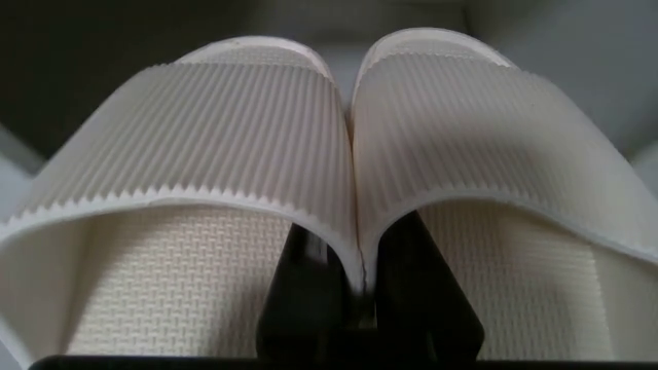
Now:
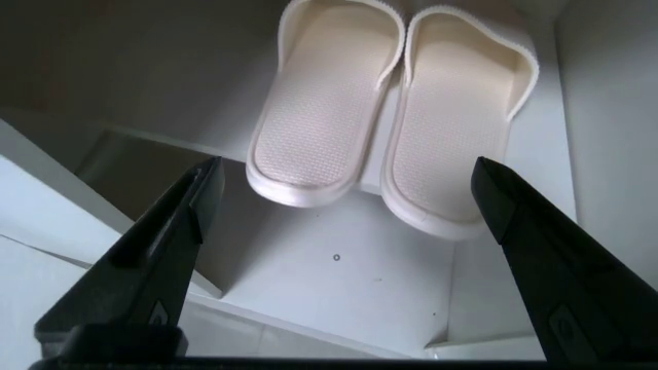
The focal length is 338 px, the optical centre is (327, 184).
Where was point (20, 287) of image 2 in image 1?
out of view
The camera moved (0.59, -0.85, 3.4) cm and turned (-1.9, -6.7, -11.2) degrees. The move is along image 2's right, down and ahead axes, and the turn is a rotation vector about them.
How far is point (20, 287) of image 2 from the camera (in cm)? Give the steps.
Same point in image 1: out of view, so can't triangulate
Depth by eye ≈ 47.8 cm
